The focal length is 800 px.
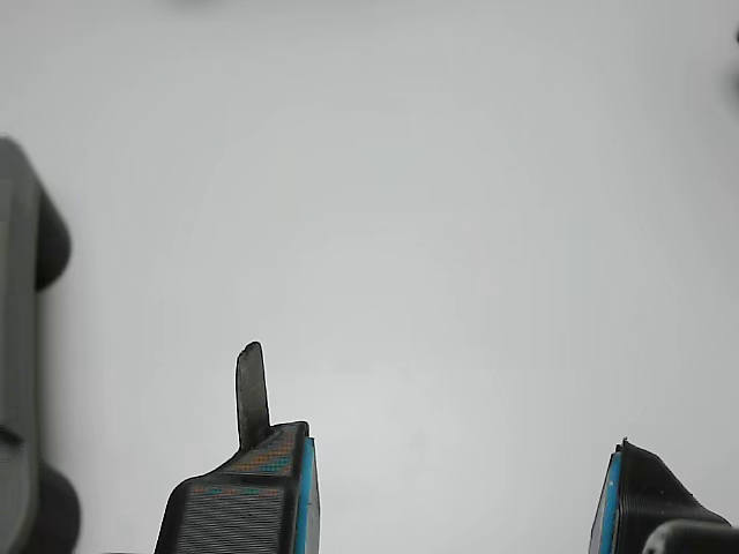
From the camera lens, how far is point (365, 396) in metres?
0.287

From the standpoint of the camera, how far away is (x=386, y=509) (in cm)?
26.9

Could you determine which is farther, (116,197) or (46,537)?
(116,197)

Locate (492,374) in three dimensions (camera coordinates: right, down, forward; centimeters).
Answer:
(4.0, 2.9, 29.2)

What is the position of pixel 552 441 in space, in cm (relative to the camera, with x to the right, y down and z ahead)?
(6.2, 5.3, 28.1)

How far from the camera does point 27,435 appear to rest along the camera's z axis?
0.737 feet

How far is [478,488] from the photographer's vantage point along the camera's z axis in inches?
10.75

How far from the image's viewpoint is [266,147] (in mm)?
335

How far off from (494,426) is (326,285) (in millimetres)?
84

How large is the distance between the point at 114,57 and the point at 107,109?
0.035 m

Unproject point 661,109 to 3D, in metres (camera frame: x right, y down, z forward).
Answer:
(0.134, -0.090, 0.351)

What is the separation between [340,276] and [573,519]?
0.128 metres

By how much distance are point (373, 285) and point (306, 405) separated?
0.054m

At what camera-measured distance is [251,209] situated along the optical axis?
32.1cm

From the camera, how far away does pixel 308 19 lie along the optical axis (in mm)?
369

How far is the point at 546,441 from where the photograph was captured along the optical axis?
28.1 cm

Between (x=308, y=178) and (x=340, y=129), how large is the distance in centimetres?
2.8

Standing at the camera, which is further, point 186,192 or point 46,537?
point 186,192

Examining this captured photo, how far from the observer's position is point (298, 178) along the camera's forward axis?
32.8 cm

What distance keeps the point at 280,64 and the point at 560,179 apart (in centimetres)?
13.9
